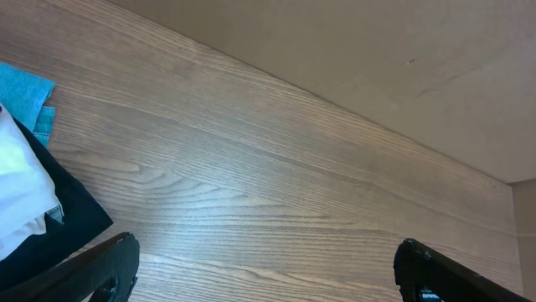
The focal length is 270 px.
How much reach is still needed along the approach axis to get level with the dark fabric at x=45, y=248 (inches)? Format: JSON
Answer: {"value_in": 7}
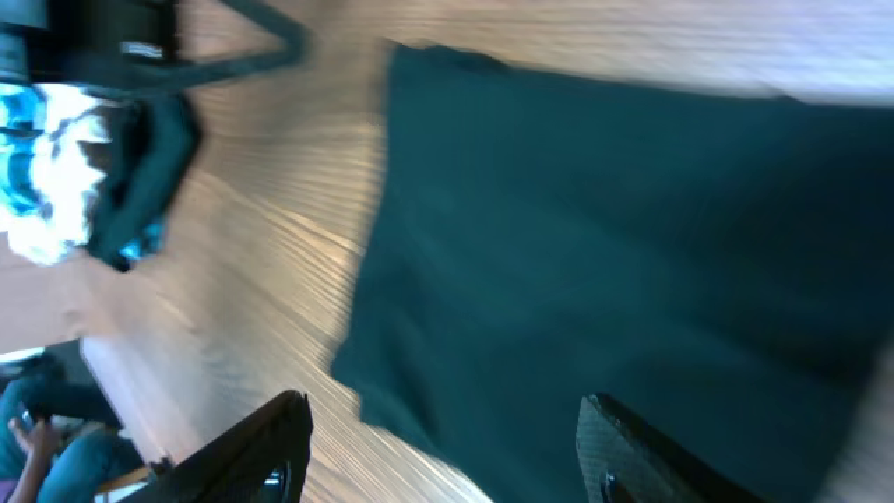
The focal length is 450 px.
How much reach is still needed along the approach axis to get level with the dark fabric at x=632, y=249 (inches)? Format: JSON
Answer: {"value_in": 4}
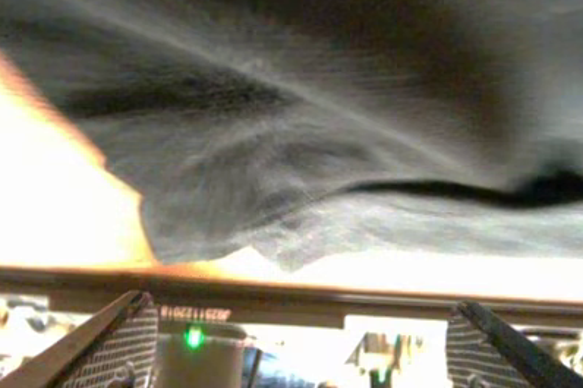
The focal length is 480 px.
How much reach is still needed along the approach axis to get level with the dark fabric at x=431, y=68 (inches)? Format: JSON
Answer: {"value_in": 1}
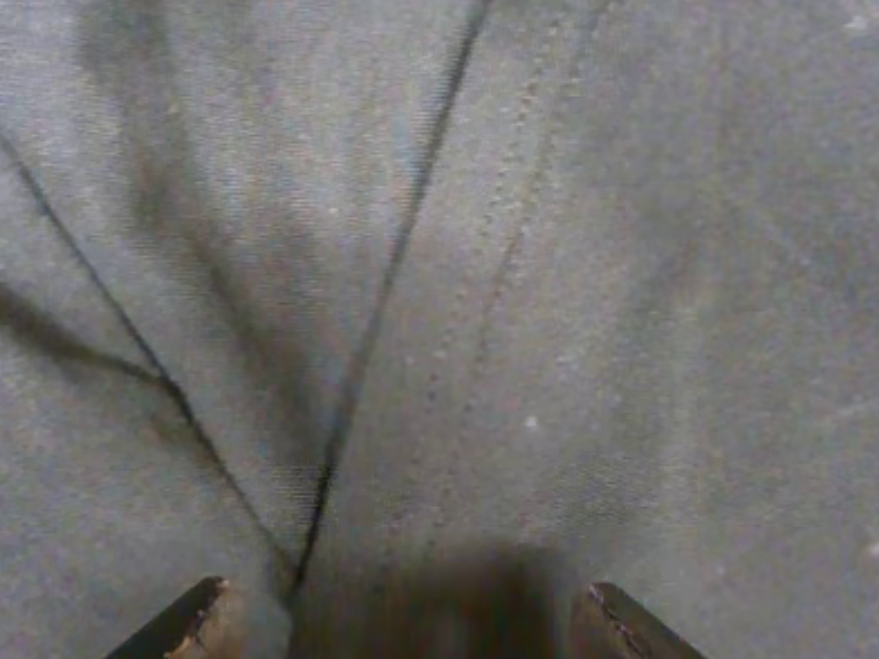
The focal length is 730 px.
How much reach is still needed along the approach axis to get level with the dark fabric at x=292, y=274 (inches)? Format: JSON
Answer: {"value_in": 2}
